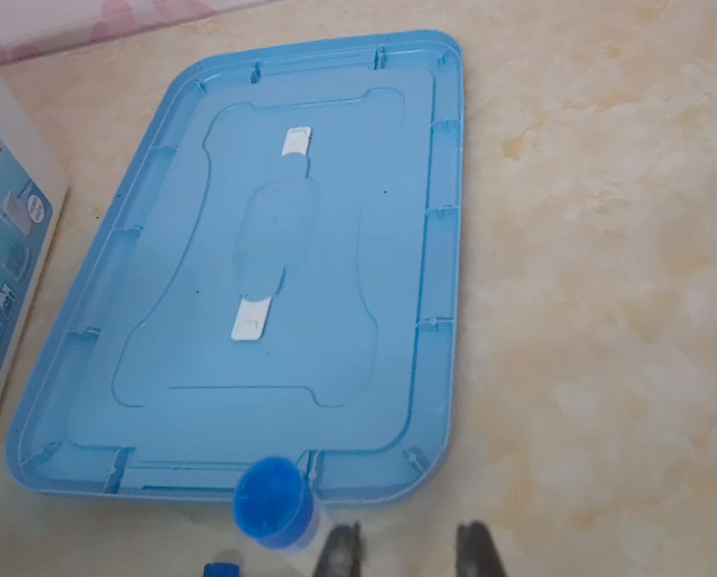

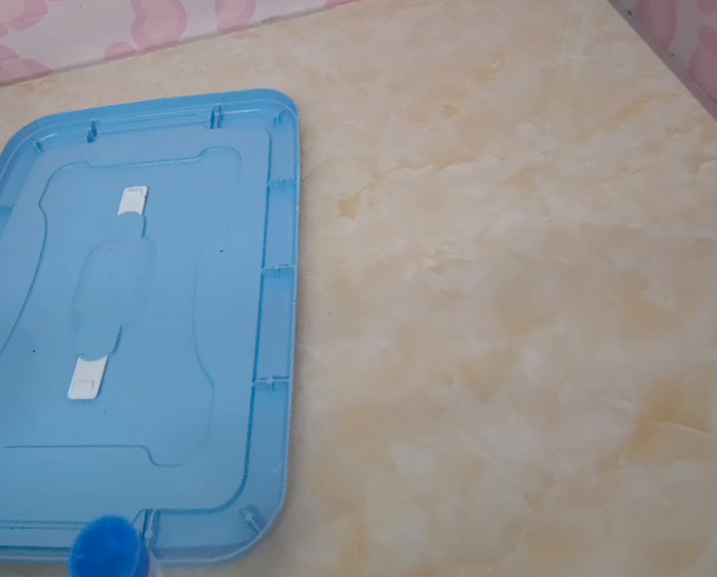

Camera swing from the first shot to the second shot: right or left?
right
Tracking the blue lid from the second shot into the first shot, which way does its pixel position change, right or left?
right
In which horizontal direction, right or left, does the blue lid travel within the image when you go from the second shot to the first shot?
right
